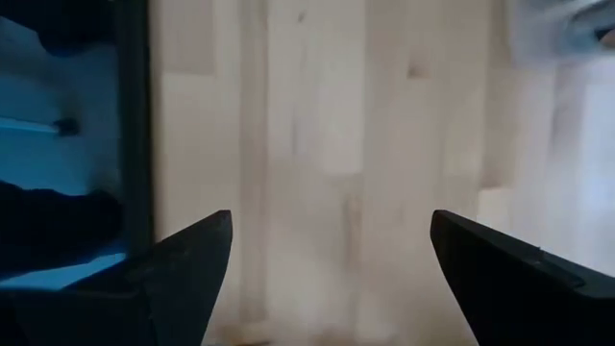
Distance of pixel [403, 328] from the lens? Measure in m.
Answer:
0.341 m
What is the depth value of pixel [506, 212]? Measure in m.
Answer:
0.353 m
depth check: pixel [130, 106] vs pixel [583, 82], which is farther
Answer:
Pixel [583, 82]
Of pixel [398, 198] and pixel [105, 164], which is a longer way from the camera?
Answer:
Pixel [398, 198]
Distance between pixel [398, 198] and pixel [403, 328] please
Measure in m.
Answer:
0.145 m
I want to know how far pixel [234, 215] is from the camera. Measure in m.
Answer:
0.292 m
